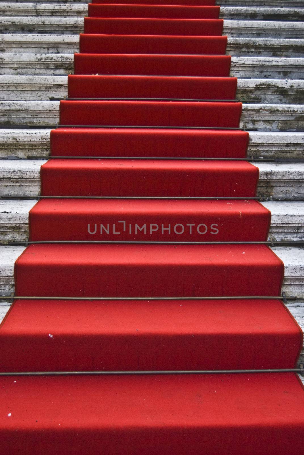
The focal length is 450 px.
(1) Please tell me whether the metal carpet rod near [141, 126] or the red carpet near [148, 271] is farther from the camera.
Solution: metal carpet rod
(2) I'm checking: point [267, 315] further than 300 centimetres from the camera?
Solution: no
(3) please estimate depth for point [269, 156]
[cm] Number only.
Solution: 271.4
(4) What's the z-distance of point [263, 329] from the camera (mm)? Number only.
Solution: 1998
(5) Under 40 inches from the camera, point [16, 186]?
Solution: no
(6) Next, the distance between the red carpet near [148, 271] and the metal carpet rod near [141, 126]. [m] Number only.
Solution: 1.061
